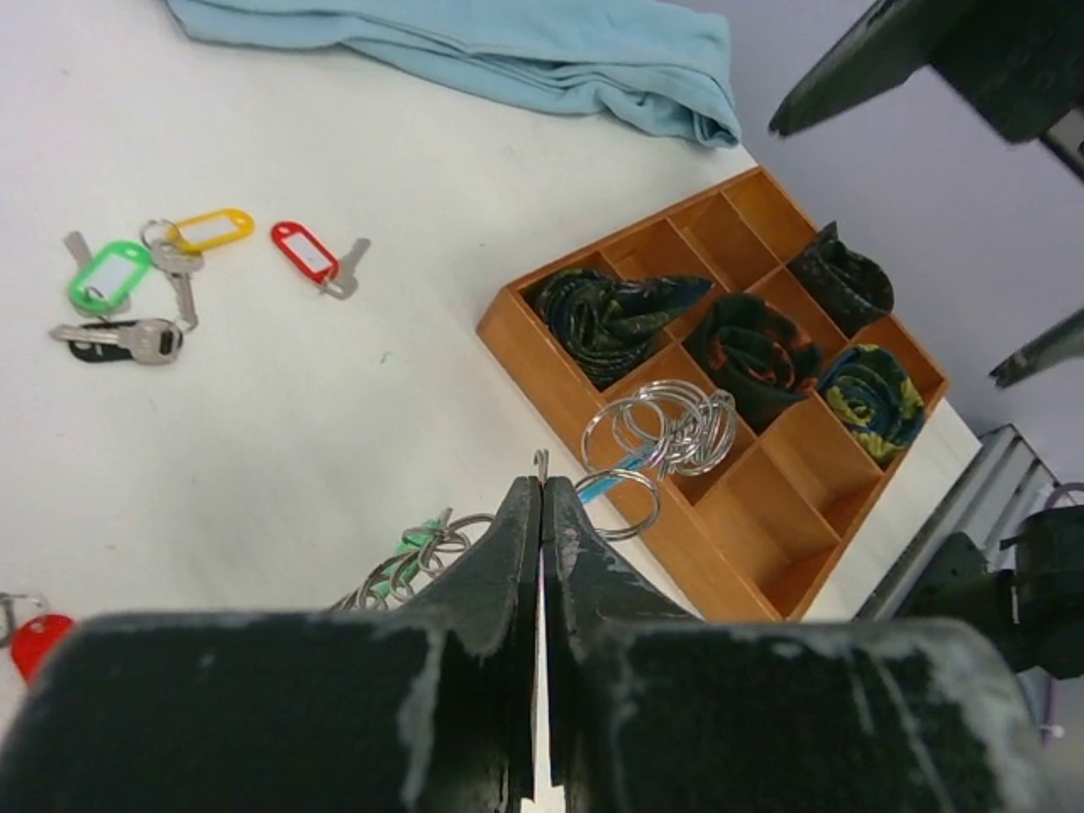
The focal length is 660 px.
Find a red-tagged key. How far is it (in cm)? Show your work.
Pixel: (295, 241)
Edge pixels: (278, 223), (333, 279)
Apparent span = √((333 − 278)² + (279 − 223)²) = 78 px
Actual span ≈ 5.0 cm
Depth = focal length × actual span / apparent span = 660 × 5.0 / 78 = 42.3 cm
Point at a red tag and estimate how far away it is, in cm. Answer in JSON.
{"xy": [31, 642], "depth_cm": 25.4}
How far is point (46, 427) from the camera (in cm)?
29.4
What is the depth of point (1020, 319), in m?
0.64
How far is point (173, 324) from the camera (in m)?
0.34
